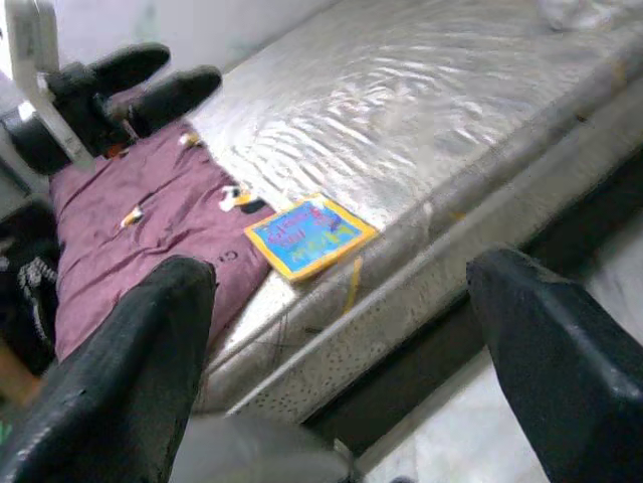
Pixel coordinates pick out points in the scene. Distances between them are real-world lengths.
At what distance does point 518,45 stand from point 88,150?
851 mm

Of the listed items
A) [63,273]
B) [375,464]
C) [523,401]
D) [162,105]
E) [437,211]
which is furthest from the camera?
[63,273]

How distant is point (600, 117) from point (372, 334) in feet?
1.695

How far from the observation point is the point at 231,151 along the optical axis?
1045mm

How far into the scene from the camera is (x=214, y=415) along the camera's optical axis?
56.6 cm

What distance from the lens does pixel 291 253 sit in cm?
62.5

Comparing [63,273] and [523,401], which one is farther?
[63,273]

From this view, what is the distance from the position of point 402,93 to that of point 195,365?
889 millimetres

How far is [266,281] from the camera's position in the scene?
63.2cm

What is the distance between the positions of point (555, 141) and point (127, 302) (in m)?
0.727

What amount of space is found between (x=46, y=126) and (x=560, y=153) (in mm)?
691

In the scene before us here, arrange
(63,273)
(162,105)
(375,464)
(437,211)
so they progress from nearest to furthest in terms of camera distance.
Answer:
1. (162,105)
2. (437,211)
3. (375,464)
4. (63,273)

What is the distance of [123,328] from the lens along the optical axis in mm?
66

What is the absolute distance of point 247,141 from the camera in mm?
1050

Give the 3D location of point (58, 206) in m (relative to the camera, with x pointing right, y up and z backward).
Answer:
(-0.781, 0.093, -1.207)

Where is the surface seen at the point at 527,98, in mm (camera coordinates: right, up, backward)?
(348, 238, -697)

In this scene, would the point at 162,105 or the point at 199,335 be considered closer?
the point at 199,335

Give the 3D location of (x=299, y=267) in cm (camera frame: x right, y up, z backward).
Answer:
(-3.4, -4.2, -59.6)

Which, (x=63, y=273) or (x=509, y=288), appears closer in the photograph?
(x=509, y=288)

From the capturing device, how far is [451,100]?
787 mm

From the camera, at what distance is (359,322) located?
2.004 feet

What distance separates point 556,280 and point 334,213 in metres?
0.605

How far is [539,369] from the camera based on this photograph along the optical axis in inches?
2.92
